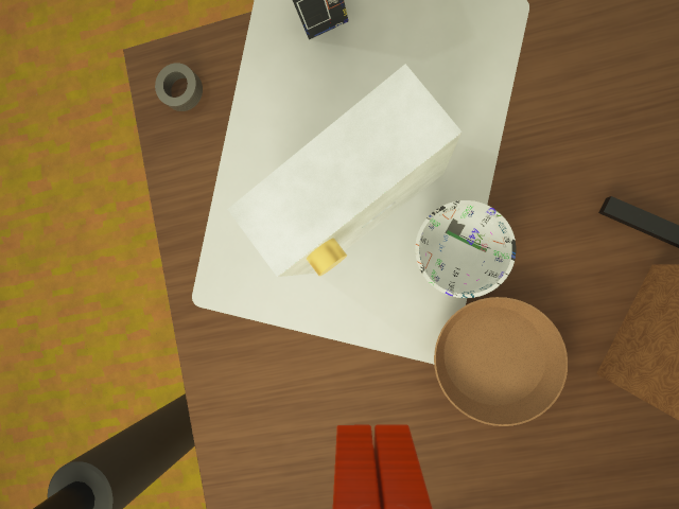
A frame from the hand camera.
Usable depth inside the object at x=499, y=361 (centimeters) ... 2.8 cm
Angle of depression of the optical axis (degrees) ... 82 deg
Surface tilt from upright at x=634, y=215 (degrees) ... 90 deg
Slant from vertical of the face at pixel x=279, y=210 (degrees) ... 90 deg
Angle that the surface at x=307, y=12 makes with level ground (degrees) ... 90 deg
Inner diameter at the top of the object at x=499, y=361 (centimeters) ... 13.2 cm
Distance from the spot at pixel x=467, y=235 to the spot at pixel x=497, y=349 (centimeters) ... 13.1 cm
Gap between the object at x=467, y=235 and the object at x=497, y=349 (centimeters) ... 0.9 cm
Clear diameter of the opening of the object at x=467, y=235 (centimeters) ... 9.2 cm
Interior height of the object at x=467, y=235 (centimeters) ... 5.1 cm
